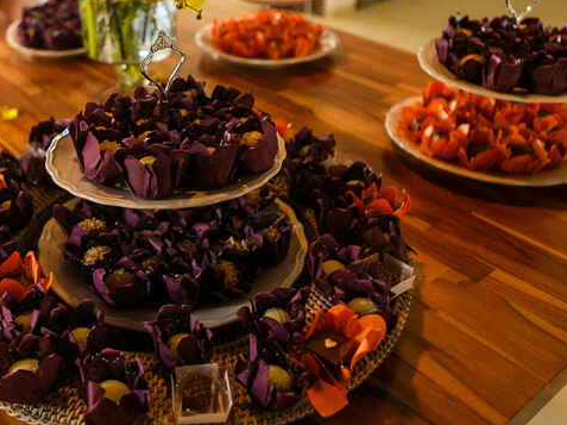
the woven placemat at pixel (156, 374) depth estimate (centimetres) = 76.3
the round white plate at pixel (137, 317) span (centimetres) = 23.3
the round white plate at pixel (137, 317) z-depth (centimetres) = 82.3
